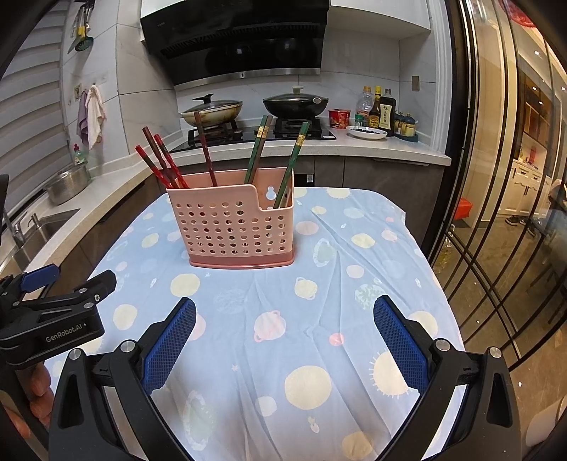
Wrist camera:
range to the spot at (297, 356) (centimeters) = 23.3
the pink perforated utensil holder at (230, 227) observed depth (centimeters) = 30.9
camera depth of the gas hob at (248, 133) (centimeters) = 99.2
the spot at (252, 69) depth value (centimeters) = 96.5
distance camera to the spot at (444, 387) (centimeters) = 3.9
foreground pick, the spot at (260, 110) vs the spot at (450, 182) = spot at (450, 182)
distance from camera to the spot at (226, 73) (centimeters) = 97.2
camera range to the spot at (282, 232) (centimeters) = 33.0
